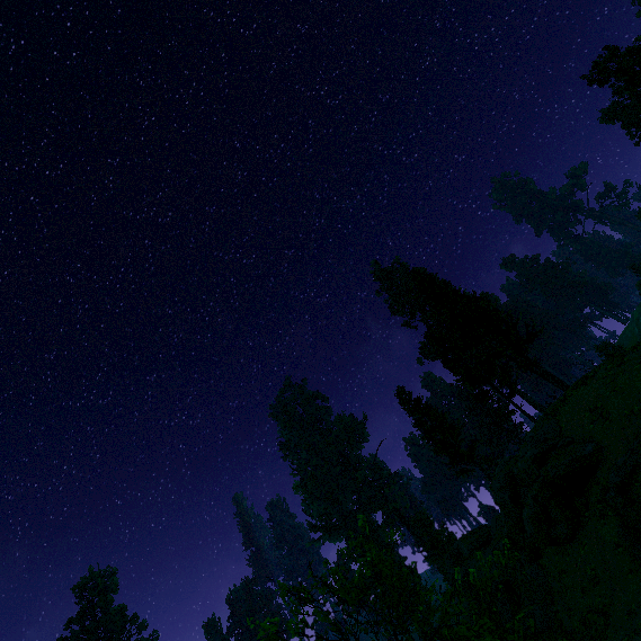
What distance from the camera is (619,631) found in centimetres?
1574

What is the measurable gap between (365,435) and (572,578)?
56.7 meters

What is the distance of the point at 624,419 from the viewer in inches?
713

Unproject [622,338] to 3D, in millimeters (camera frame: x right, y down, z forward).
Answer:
(59714, 3493, 70593)

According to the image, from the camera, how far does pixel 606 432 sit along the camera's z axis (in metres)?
18.7

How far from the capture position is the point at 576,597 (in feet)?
65.5

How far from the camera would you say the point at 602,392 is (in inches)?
795

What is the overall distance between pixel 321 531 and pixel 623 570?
7253 cm

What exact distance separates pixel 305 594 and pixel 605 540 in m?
17.3

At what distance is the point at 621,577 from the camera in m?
16.5

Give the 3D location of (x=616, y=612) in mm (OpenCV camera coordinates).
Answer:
(13568, 13303, 16259)

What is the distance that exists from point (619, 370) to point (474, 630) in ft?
64.6

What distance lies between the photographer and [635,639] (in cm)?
1458

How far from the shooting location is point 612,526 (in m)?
17.3

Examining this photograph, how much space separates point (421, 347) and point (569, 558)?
142 ft

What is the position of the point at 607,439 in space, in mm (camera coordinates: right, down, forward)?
(14919, 6164, 18502)

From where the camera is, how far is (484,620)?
8073 millimetres

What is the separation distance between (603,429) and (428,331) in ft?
83.6
